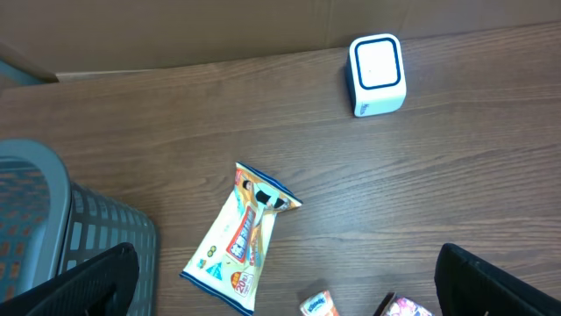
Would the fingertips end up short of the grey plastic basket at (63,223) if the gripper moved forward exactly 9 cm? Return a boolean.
True
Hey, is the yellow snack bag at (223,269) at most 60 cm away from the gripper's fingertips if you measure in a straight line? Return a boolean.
True
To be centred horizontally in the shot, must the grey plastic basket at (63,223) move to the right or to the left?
right
